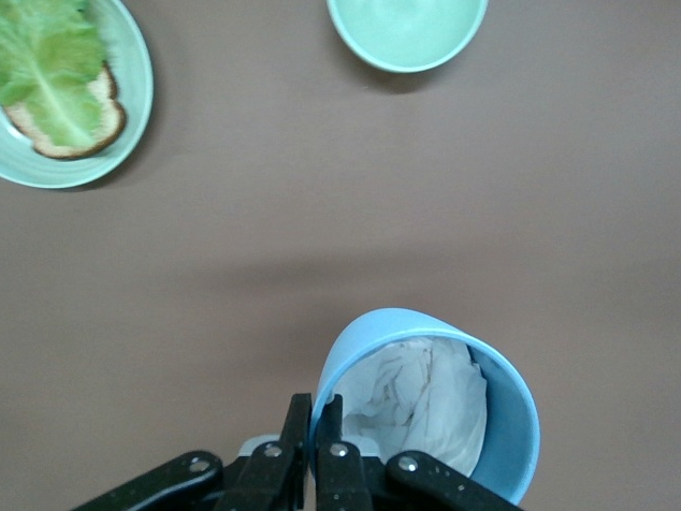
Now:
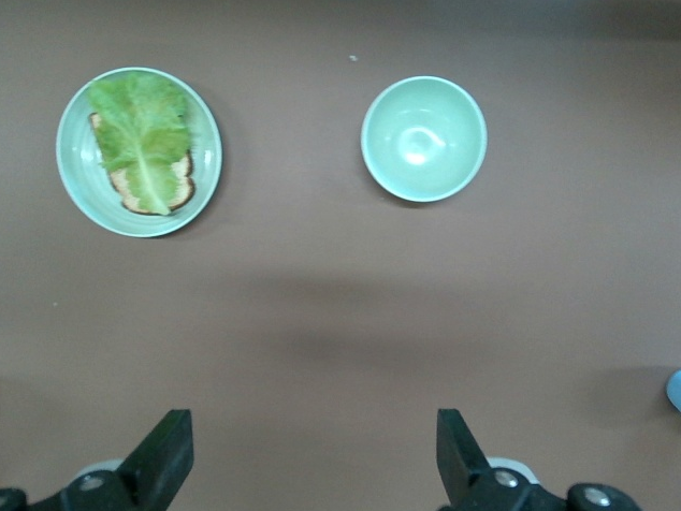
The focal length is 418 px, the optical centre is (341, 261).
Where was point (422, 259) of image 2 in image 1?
[427, 156]
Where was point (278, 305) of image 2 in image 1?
[261, 245]
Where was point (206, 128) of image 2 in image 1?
[124, 30]
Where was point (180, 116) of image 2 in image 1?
[81, 11]
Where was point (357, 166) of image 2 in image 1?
[327, 52]
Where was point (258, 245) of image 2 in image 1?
[221, 174]
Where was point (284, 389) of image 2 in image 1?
[286, 346]
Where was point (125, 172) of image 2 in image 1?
[25, 104]
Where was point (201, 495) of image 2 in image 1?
hidden
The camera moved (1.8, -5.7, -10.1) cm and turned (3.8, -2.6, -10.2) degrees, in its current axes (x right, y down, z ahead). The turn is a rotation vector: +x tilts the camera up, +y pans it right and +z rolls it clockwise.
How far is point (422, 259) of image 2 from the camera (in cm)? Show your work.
Match in image 1: (427, 156)
Lens distortion: small
Corrected for the turn = (427, 156) rotated by (-3.8, 2.6, 10.2) degrees = (460, 202)
Parallax in y = 202 - 259 = -57 px
Pixels from centre = 202 - 261 = -59 px
Depth = (focal length * move down - pixels from centre * move ahead) / parallax = (418 * (-5.7) - (-59) * (-10.1)) / (-57) = (-2382.6 - 595.9) / (-57) = -2978.5 / (-57) = 52.3 cm
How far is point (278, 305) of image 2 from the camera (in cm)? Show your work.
Match in image 1: (261, 245)
Lens distortion: small
Corrected for the turn = (261, 245) rotated by (-3.8, 2.6, 10.2) degrees = (282, 260)
Parallax in y = 260 - 305 = -45 px
Pixels from centre = 260 - 261 = -1 px
Depth = (focal length * move down - pixels from centre * move ahead) / parallax = (418 * (-5.7) - (-1) * (-10.1)) / (-45) = (-2382.6 - 10.1) / (-45) = -2392.7 / (-45) = 53.2 cm
